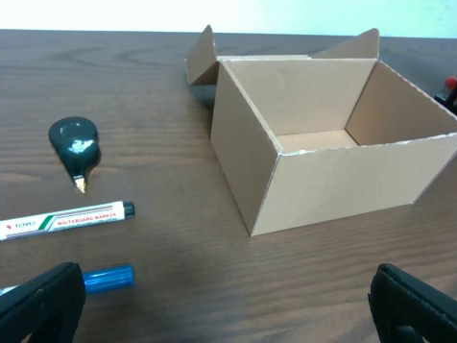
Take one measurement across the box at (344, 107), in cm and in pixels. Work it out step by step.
Physical size ≈ 21.7 cm
Edge pixels: (211, 135), (422, 91)
Size in the image = √((422 − 211)² + (135 − 91)²) = 216 px
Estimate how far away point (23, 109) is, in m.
0.355
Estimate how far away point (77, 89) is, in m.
0.399
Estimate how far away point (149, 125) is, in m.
0.366
